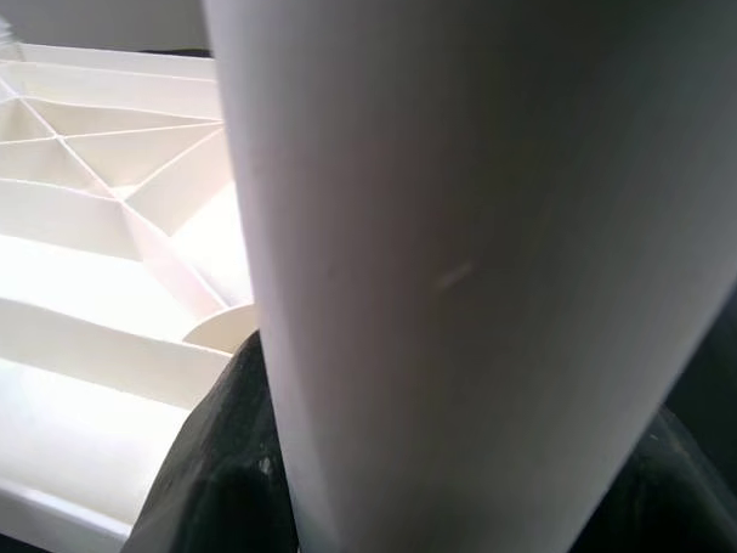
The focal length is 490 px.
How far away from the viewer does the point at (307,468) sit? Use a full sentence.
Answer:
The point at (307,468) lies at roughly 6.0 cm from the camera.
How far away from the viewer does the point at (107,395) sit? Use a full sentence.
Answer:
The point at (107,395) lies at roughly 15.4 cm from the camera.
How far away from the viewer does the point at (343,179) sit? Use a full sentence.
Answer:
The point at (343,179) lies at roughly 4.9 cm from the camera.
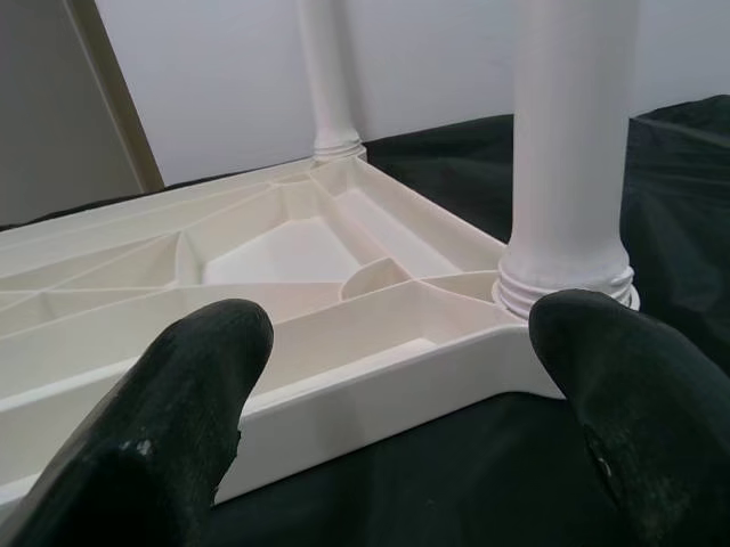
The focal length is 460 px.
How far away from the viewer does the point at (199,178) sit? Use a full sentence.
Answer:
The point at (199,178) lies at roughly 56.9 cm from the camera.
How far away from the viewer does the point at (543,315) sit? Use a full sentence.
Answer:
The point at (543,315) lies at roughly 9.5 cm from the camera.
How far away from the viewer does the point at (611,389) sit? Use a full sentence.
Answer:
The point at (611,389) lies at roughly 7.5 cm from the camera.
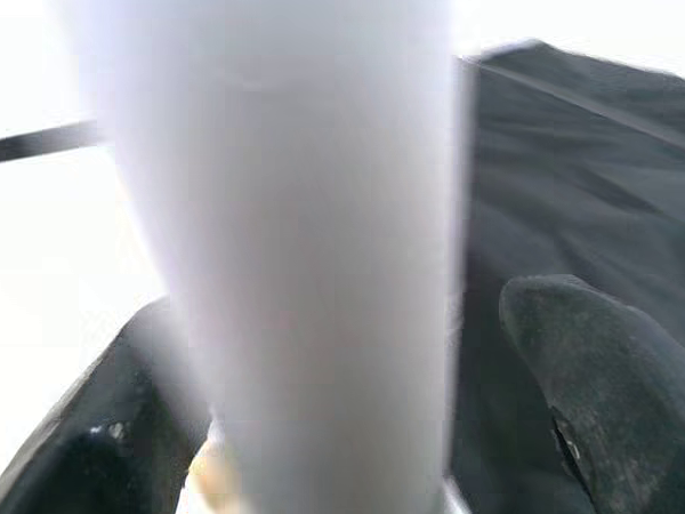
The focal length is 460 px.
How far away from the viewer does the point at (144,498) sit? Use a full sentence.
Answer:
The point at (144,498) lies at roughly 6.4 cm from the camera.
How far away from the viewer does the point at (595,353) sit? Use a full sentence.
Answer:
The point at (595,353) lies at roughly 7.2 cm from the camera.
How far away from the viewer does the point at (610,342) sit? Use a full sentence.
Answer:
The point at (610,342) lies at roughly 6.9 cm from the camera.
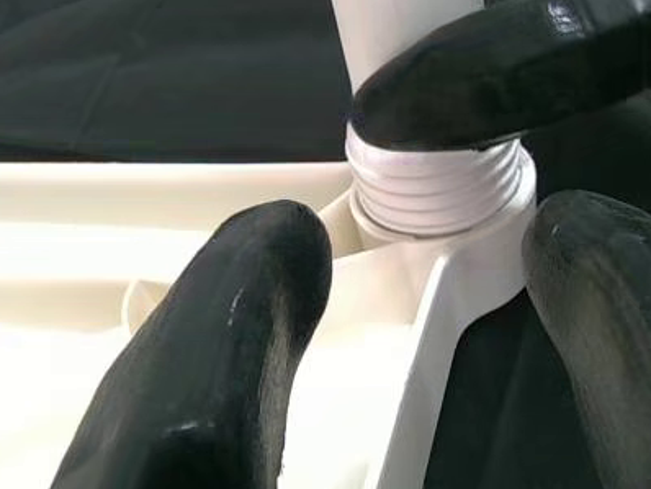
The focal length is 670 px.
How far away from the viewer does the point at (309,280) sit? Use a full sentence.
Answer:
The point at (309,280) lies at roughly 9.3 cm from the camera.
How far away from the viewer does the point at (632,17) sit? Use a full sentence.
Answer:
The point at (632,17) lies at roughly 11.3 cm from the camera.
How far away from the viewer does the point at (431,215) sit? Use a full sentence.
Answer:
The point at (431,215) lies at roughly 16.5 cm from the camera.
